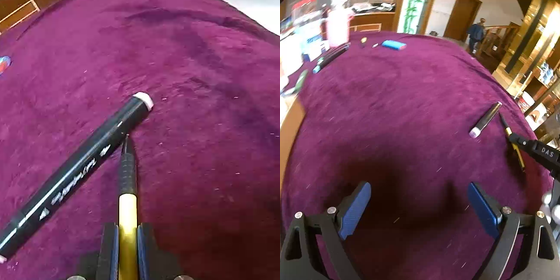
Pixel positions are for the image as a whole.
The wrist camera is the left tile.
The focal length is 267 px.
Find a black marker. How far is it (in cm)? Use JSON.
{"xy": [72, 178], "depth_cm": 15.9}
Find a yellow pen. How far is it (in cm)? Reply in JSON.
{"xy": [128, 252], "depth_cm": 11.3}
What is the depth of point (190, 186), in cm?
13.6
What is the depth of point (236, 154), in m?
0.134
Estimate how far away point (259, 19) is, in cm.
144.2
